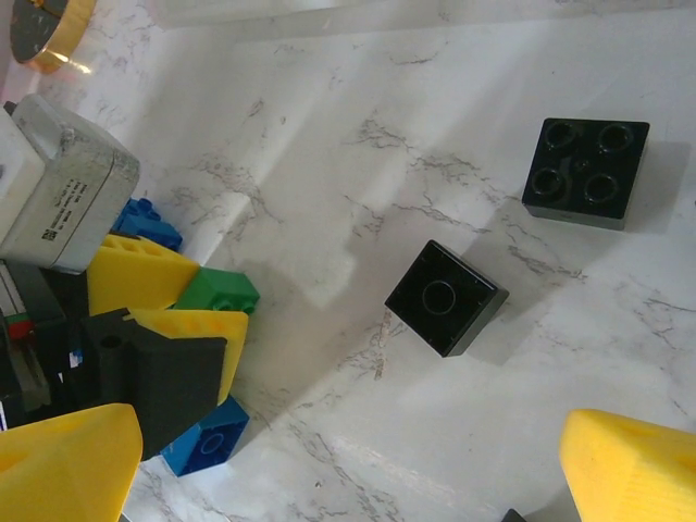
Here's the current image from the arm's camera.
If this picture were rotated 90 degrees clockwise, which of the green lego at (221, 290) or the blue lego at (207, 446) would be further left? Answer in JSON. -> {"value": "the blue lego"}
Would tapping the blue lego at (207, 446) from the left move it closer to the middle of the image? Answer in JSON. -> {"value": "yes"}
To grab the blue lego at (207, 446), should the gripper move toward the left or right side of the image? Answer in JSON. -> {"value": "left"}
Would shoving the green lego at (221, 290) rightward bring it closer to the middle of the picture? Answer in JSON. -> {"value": "yes"}
